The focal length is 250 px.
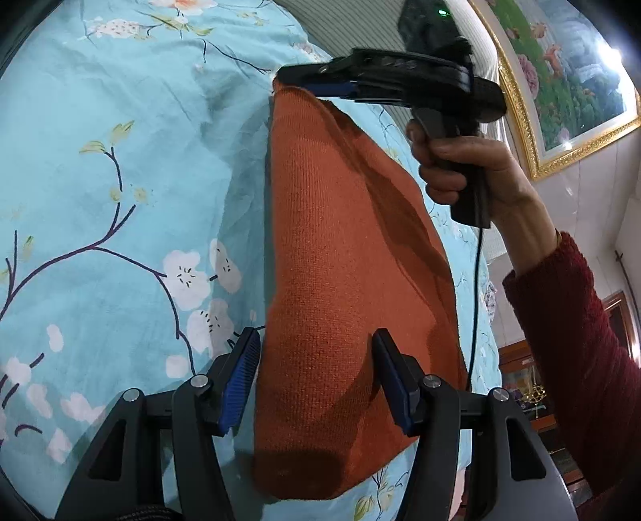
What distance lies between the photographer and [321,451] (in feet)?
0.259

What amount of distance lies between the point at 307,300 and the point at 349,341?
24mm

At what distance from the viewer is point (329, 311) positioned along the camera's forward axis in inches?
3.84

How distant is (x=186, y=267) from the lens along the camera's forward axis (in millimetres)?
105

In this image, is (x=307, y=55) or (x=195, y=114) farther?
(x=307, y=55)

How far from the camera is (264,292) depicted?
0.435 feet

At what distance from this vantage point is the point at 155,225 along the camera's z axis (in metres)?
0.098

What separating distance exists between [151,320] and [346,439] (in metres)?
0.094

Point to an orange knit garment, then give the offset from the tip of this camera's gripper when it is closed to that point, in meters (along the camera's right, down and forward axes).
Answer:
[345, 261], offset (0.013, -0.038, -0.017)

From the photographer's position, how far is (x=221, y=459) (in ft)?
0.257

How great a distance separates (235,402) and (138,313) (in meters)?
0.053

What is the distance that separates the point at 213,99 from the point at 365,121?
31.2cm

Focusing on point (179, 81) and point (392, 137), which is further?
point (392, 137)

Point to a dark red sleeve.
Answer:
(569, 341)

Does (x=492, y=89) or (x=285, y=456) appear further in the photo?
(x=492, y=89)

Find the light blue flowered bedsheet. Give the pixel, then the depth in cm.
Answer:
(120,160), 8.7 cm

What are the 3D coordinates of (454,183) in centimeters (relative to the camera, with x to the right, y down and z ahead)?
(10.8, -6.6, 16.5)

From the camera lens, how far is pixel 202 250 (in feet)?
0.375

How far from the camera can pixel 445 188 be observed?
171mm

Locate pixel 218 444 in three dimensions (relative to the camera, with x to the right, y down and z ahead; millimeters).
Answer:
(-42, 75, 81)
